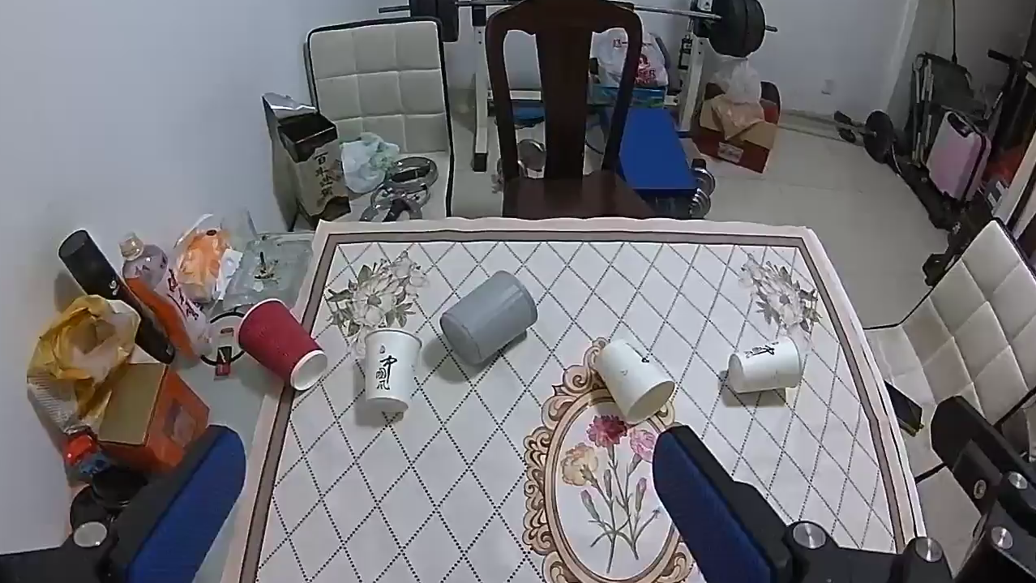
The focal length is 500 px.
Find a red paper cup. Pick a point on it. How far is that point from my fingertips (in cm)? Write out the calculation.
Where the fingertips would meet: pixel (443, 412), depth ≈ 13.1 cm
Red paper cup: pixel (272, 335), depth ≈ 62.5 cm
Ahead = object depth - fingertip depth = 62.5 - 13.1 = 49.4 cm
Right of the fingertips ≈ -22.6 cm
Down from the fingertips ≈ 3.4 cm
Total distance = √(ahead² + right² + down²) = √(49.4² + (-22.6)² + 3.4²) = 54.4 cm
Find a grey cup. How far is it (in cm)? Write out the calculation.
Location: (480, 323)
Opposite edges: (451, 347), (526, 289)
Size in pixels = √((526 - 451)² + (347 - 289)²) = 95 px
Real size ≈ 12.1 cm
Depth = focal length × real size / size in pixels = 500 × 12.1 / 95 = 63.7 cm
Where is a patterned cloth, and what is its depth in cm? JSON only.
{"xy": [480, 547], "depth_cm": 49.4}
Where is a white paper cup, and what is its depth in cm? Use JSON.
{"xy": [768, 368], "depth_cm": 53.9}
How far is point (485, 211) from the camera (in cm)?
190.1
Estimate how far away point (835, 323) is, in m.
0.624
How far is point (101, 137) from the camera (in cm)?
60.2
